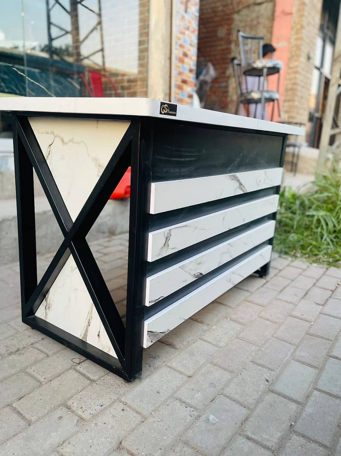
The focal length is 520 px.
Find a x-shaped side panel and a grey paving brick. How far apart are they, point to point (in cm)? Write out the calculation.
X-shaped side panel: pixel (79, 231), depth ≈ 158.7 cm
Grey paving brick: pixel (50, 395), depth ≈ 149.5 cm
Difference in the image plane ≈ 46.9 cm
Depth difference = 158.7 − 149.5 = 9.2 cm
Straight-line distance = √(difference in the image plane² + depth difference²) = √(46.9² + 9.2²) = 47.8 cm
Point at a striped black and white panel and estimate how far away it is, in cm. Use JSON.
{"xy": [207, 220], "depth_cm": 171.6}
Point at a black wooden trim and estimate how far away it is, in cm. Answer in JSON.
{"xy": [138, 244], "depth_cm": 144.7}
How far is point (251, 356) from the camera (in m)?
1.725
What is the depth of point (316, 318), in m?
2.012
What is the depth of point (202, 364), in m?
1.665
